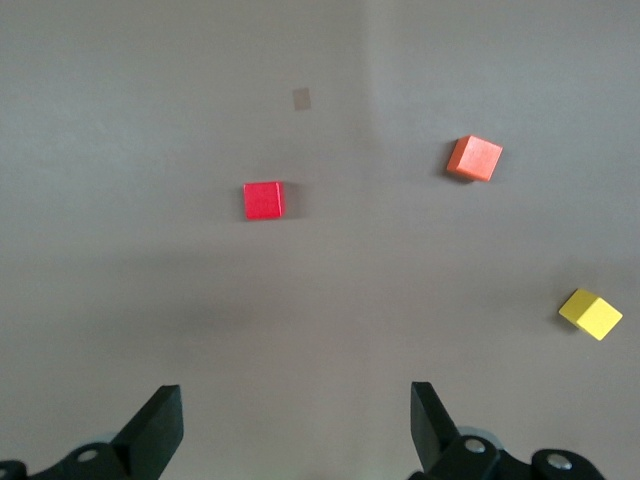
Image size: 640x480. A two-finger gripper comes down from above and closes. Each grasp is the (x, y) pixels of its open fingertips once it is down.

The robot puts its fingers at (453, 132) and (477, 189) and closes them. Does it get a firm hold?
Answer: Yes

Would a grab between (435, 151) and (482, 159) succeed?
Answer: No

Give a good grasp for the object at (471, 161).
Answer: [[453, 184], [482, 132]]

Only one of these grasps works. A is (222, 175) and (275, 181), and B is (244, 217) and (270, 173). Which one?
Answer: B

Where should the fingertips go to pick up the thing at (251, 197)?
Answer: [[241, 201], [290, 199]]

